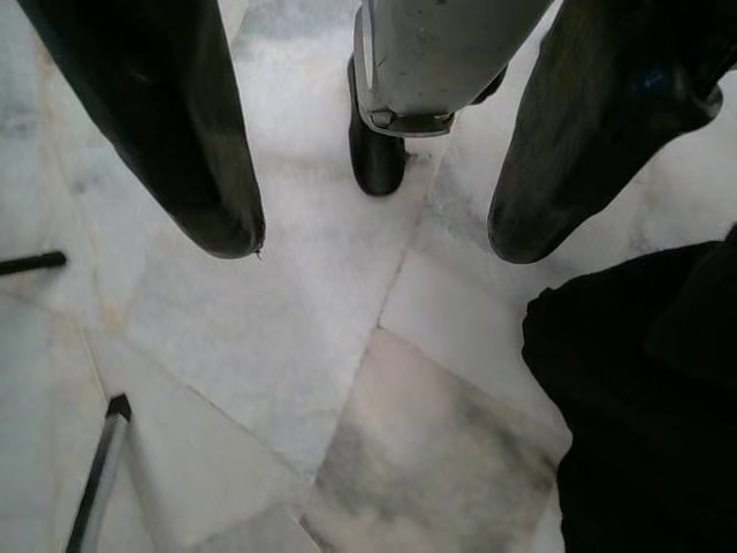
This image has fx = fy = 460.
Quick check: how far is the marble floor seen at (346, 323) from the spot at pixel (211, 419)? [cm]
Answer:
22.1 cm
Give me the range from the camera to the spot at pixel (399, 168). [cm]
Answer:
58.4 cm
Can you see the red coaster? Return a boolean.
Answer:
false
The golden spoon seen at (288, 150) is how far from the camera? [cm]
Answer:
I don't see any golden spoon in this image.
